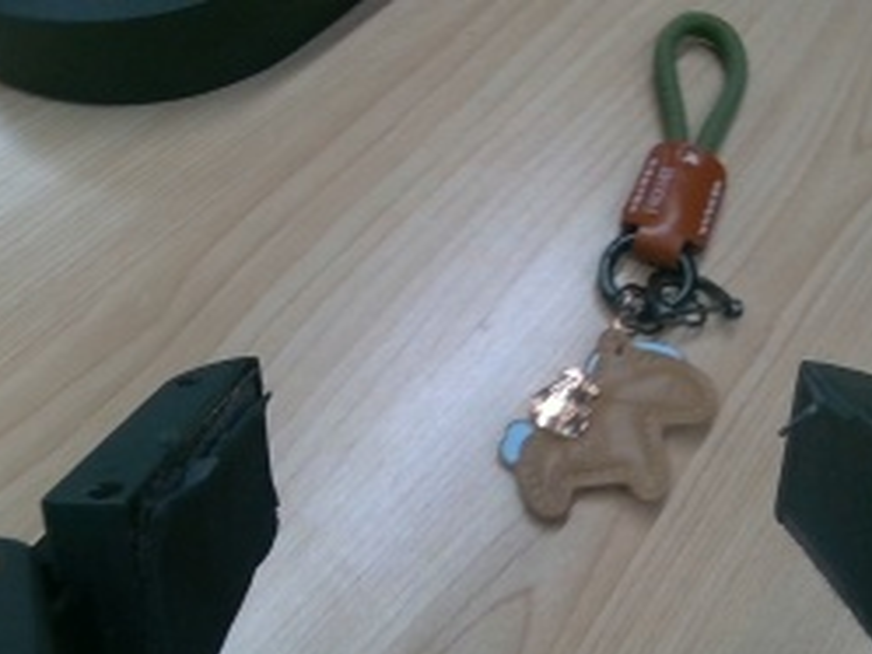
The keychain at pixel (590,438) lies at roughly 19cm from the camera.
